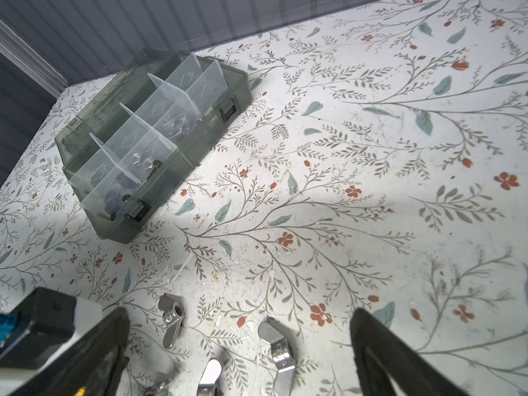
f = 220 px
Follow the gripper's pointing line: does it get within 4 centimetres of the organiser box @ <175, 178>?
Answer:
Nope.
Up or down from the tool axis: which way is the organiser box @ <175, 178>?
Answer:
Down.
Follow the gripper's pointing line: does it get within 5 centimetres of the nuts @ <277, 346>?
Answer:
Nope.
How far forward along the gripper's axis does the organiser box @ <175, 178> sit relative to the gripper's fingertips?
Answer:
23.8 centimetres.
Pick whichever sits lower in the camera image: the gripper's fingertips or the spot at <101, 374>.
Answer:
The spot at <101, 374>.
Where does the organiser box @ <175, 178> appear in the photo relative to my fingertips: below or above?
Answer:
Above.
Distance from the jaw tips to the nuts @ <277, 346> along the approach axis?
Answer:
5.9 centimetres.
